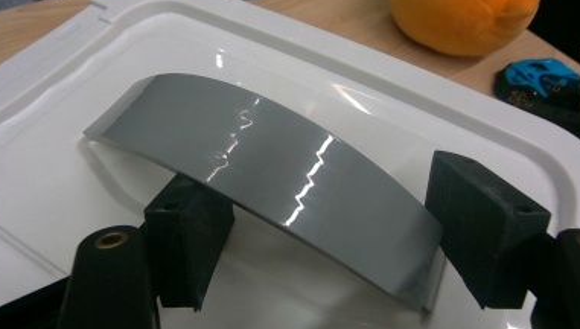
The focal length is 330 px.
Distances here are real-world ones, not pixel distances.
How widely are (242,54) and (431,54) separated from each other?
10.38 inches

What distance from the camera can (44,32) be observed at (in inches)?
13.52

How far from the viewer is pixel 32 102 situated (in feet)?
0.459

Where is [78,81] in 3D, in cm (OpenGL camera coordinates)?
(-9.5, 3.7, -15.1)

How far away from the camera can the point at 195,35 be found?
17.1 cm

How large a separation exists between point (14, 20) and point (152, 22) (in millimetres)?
290

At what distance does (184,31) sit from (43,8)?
30.3 centimetres

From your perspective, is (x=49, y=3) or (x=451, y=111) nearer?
(x=451, y=111)

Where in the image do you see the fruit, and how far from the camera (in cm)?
(463, 15), 28.4 cm

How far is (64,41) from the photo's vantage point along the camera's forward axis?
0.152m

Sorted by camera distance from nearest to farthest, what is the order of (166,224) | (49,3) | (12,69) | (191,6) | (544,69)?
1. (166,224)
2. (12,69)
3. (191,6)
4. (544,69)
5. (49,3)

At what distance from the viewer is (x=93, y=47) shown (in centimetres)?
15.5

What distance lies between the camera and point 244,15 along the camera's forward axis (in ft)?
0.556

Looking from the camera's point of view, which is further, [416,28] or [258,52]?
[416,28]

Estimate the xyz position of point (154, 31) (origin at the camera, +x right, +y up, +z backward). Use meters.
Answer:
(-0.069, 0.068, -0.170)

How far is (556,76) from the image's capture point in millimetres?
305

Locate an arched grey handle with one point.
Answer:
(265, 169)

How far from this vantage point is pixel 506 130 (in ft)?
0.441

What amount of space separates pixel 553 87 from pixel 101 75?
1.186 feet
